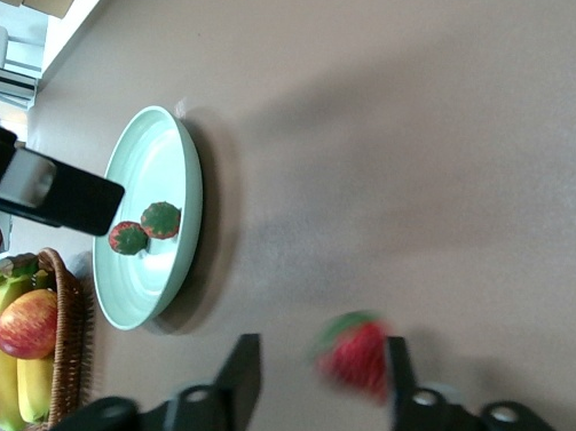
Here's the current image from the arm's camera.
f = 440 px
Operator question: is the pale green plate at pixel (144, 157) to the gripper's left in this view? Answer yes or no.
Yes
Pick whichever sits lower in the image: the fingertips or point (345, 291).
The fingertips
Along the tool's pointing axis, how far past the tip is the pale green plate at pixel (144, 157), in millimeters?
288 millimeters
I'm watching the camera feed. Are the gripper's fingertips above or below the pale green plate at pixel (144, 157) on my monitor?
Below
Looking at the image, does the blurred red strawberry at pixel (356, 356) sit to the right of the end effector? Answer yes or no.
Yes
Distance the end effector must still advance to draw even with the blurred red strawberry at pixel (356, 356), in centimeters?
0.8 centimeters
